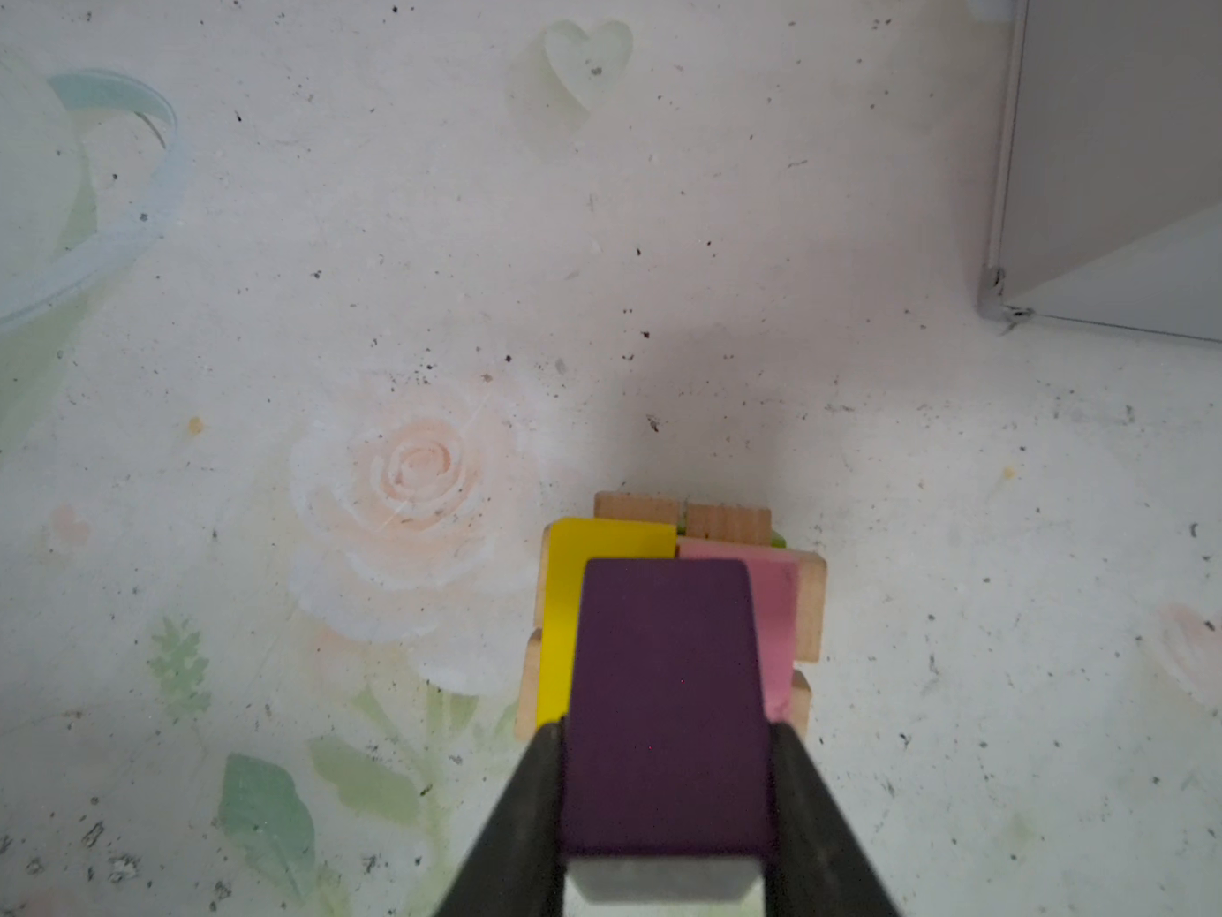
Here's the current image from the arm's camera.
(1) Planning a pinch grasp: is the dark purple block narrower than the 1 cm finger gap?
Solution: no
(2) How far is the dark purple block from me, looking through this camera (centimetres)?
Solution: 8.6 cm
